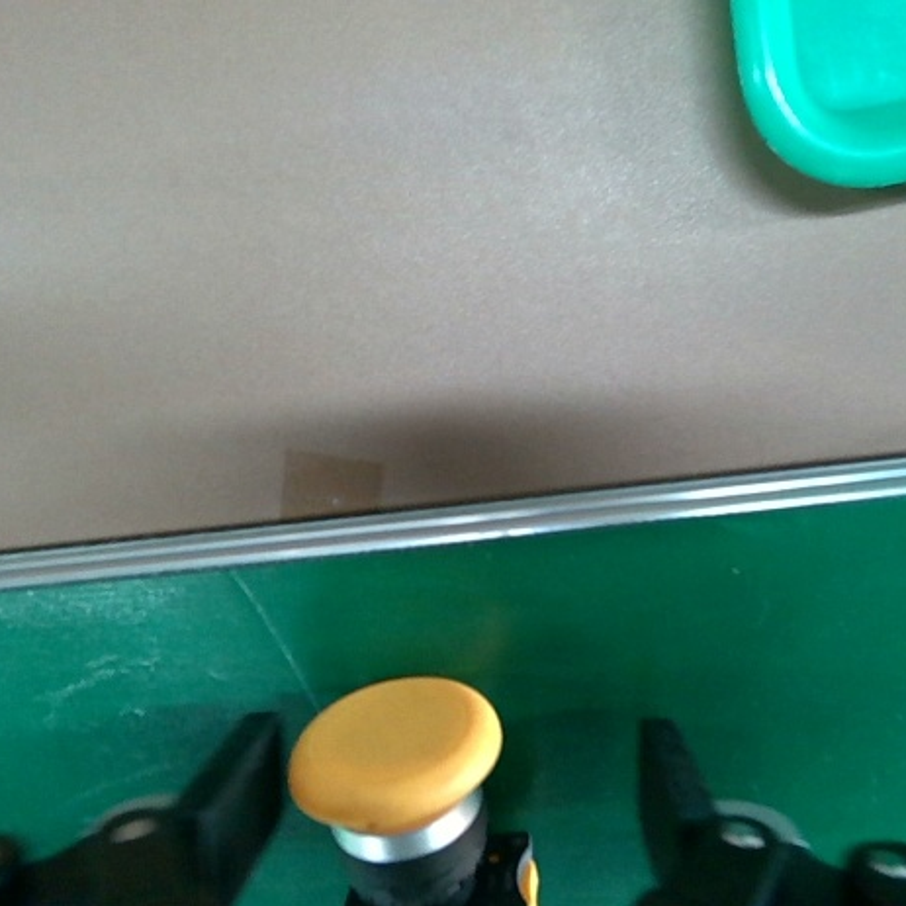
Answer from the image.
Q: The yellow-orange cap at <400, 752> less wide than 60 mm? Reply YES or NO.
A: YES
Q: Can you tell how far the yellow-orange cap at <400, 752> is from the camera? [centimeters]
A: The yellow-orange cap at <400, 752> has a depth from the camera of 12.8 cm.
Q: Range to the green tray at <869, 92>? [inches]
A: The green tray at <869, 92> appears at a camera distance of 7.5 in.
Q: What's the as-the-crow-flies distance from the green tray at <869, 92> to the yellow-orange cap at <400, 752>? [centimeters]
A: In the real scene, the green tray at <869, 92> and the yellow-orange cap at <400, 752> are separated by 19.0 cm, point to point.
